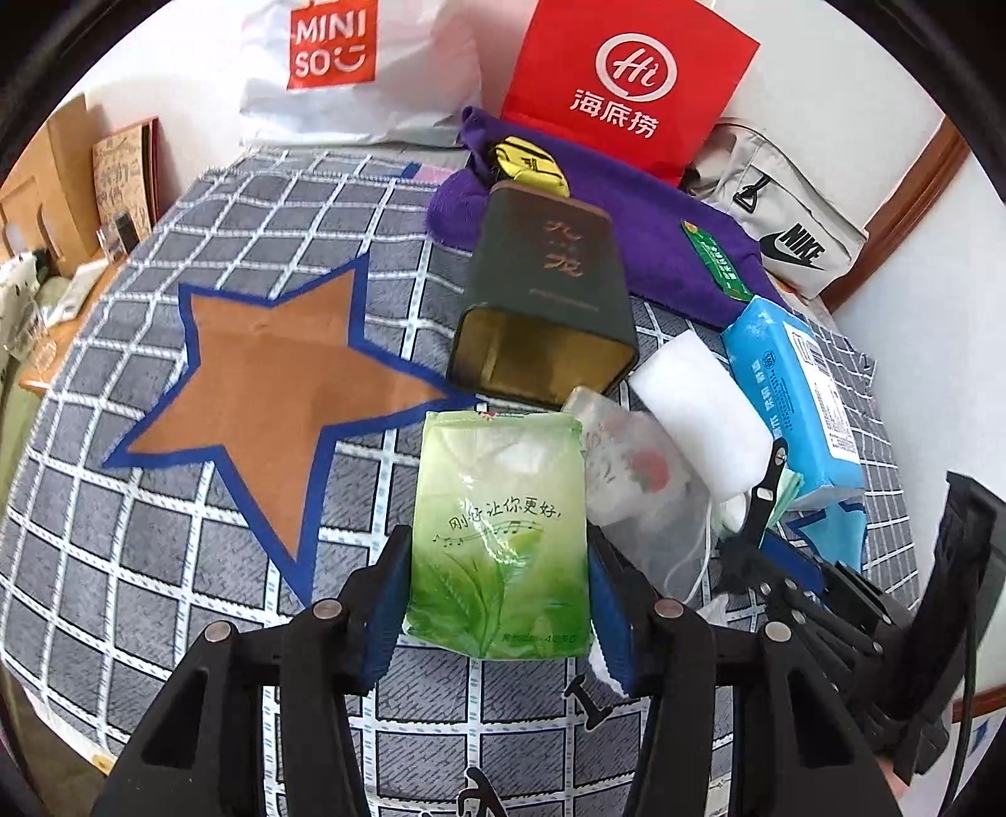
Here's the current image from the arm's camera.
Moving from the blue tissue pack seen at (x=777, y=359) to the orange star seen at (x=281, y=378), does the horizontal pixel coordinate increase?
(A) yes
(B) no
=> (B)
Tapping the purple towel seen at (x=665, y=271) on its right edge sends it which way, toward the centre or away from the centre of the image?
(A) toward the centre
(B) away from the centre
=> (A)
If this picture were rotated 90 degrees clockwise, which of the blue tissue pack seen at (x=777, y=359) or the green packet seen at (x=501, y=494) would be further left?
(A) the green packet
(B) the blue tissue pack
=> (A)
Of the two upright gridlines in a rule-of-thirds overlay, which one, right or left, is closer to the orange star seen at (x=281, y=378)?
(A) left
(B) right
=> (A)
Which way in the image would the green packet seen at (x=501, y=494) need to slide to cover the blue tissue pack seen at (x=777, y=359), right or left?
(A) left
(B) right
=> (B)
